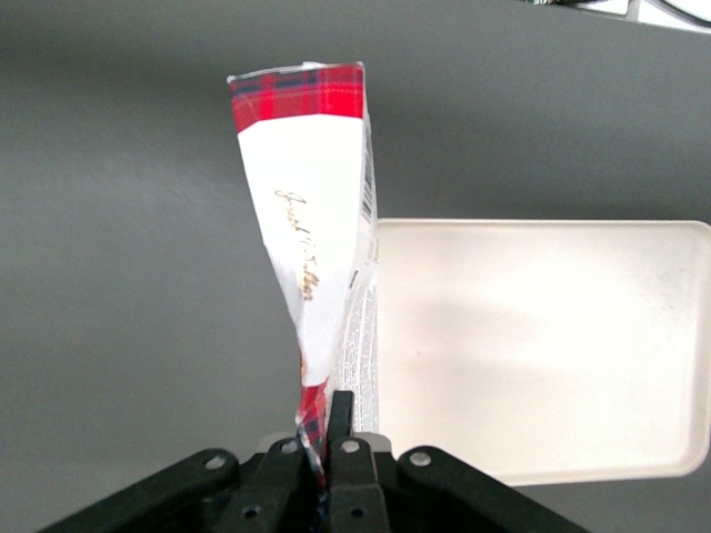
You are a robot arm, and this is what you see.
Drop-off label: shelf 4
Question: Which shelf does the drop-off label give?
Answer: Shelf 4

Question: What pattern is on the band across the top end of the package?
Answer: Red and dark blue plaid

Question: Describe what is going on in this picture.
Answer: A black gripper is holding a mostly white package with plaid ends and gold script lettering. An empty, pale rectangular tray sits to the right on a plain grey surface.

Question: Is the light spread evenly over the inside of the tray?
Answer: No, part of it is bright and washed out while other parts are slightly shaded.

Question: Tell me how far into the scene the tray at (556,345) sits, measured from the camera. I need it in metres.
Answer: approx. 0.425 m

